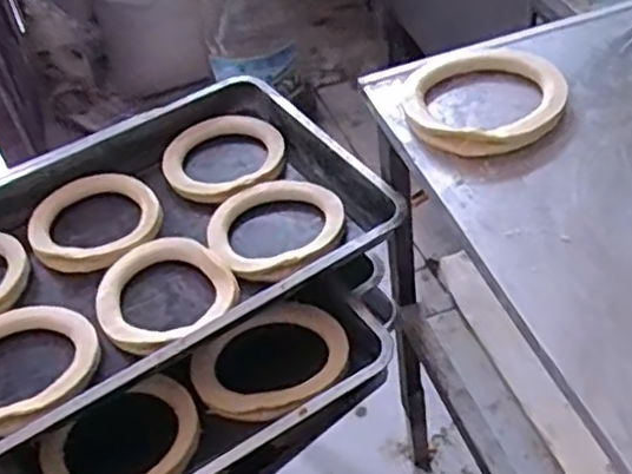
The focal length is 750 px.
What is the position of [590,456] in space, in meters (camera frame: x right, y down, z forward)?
(0.317, 0.254, 0.861)

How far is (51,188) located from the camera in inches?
41.71

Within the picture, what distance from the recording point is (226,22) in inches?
110.11

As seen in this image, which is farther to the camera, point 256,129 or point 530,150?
point 256,129

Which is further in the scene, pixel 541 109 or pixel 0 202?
pixel 0 202

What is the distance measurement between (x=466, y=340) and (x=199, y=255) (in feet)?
3.13

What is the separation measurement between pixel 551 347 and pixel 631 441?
9.1 cm

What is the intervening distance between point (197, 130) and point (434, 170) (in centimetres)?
49.6

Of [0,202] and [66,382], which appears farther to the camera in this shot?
[0,202]

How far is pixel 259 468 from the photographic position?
2.689 ft

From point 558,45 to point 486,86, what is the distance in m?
0.11

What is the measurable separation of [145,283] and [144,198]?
0.531 feet

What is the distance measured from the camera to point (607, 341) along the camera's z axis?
0.56 m

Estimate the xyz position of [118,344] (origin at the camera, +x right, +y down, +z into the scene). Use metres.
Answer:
(-0.217, 0.119, 0.833)

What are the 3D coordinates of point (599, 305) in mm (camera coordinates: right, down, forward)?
(223, 54, 585)

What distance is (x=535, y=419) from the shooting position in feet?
2.94

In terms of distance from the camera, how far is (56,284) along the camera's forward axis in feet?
3.07

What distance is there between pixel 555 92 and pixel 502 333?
1.148ft

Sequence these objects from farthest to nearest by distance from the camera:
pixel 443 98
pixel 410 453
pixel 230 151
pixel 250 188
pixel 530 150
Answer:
pixel 410 453 > pixel 230 151 > pixel 250 188 > pixel 443 98 > pixel 530 150

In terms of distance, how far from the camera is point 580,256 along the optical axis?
627 millimetres

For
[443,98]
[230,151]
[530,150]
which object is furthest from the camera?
[230,151]

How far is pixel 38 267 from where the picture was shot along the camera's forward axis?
95.1 centimetres

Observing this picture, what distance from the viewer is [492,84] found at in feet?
2.72
